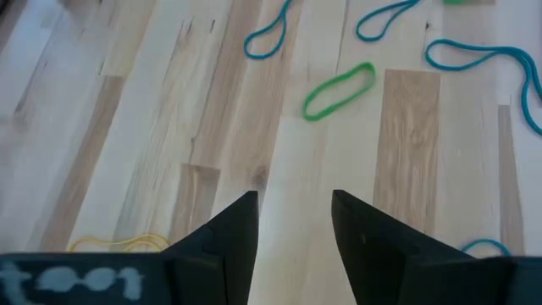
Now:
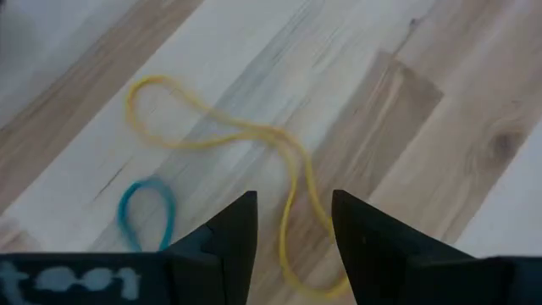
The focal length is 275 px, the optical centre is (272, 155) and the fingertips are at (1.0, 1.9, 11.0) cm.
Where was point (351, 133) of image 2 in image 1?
[182, 216]
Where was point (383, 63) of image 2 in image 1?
[185, 170]
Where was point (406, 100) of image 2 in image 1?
[203, 184]
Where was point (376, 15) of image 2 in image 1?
[173, 146]
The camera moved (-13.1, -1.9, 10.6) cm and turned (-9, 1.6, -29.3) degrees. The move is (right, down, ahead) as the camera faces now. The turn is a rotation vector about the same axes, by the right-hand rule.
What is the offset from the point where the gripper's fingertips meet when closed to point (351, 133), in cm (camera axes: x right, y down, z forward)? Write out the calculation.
Match in image 1: (182, 216)
Lens distortion: small
Without the rotation = (182, 216) rotated by (9, -1.6, 29.3) degrees = (167, 121)
Parallax in x = 167 − 351 = -184 px
Pixels from centre = 167 − 272 = -105 px
Depth = (focal length × move right − pixels from centre × move ahead) / parallax = (275 × (-13.1) − (-105) × 10.6) / (-184) = (-3602.5 − (-1113)) / (-184) = -2489.5 / (-184) = 13.5 cm
Right of the camera = (x − centre x) × depth / focal length = (351 − 272) × 13.5 / 275 = 3.9 cm
Down from the camera = (y − centre y) × depth / focal length = (133 − 155) × 13.5 / 275 = -1.1 cm
Offset = (right, down, depth) − fingertips = (3.9, -1.1, 13.5) − (1.0, 1.9, 11.0) = (2.9, -3.0, 2.5) cm
Between the fingers? no
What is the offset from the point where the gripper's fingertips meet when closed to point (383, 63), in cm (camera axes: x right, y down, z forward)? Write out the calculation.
Match in image 1: (185, 170)
Lens distortion: small
Without the rotation = (185, 170) rotated by (9, -1.6, 29.3) degrees = (190, 81)
Parallax in x = 190 − 383 = -193 px
Pixels from centre = 190 − 272 = -82 px
Depth = (focal length × move right − pixels from centre × move ahead) / parallax = (275 × (-13.1) − (-82) × 10.6) / (-193) = (-3602.5 − (-869.2)) / (-193) = -2733.3 / (-193) = 14.2 cm
Right of the camera = (x − centre x) × depth / focal length = (383 − 272) × 14.2 / 275 = 5.7 cm
Down from the camera = (y − centre y) × depth / focal length = (63 − 155) × 14.2 / 275 = -4.8 cm
Offset = (right, down, depth) − fingertips = (5.7, -4.8, 14.2) − (1.0, 1.9, 11.0) = (4.7, -6.7, 3.2) cm
Between the fingers? no
